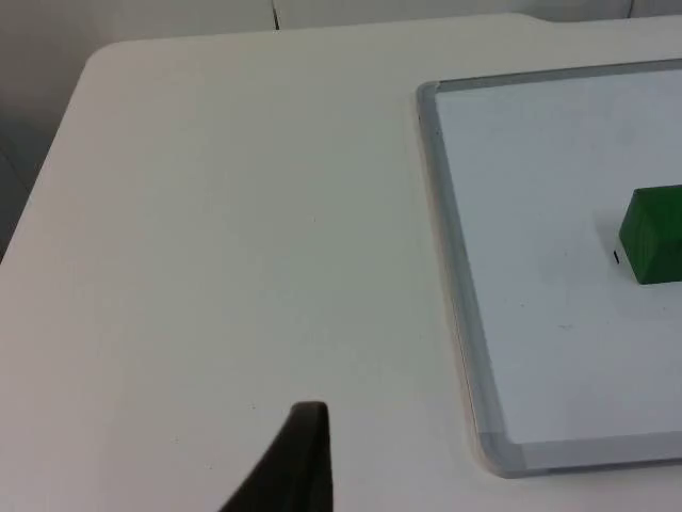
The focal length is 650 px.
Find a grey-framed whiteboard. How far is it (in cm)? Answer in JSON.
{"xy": [540, 155], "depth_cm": 55.8}
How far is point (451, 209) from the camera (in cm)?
52.7
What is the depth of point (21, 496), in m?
0.40
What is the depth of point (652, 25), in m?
0.68
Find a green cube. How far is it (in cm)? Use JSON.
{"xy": [652, 224], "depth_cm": 43.0}
